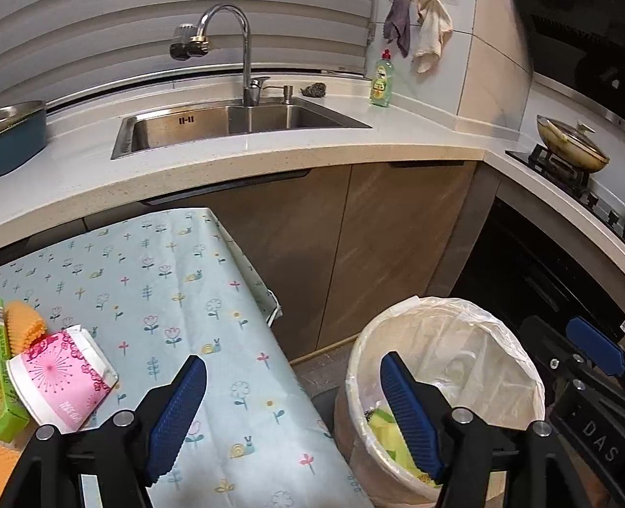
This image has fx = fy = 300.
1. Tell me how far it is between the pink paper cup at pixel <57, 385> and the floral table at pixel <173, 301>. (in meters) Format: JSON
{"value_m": 0.152}
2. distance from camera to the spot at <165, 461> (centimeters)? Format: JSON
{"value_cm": 6.1}
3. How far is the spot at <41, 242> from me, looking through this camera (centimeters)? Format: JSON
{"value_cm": 33.4}
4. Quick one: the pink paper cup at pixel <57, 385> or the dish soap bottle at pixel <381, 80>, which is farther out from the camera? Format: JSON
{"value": "dish soap bottle"}
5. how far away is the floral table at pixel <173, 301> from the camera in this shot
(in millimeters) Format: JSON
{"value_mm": 285}
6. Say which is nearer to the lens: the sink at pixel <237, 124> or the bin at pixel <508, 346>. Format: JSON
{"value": "bin"}
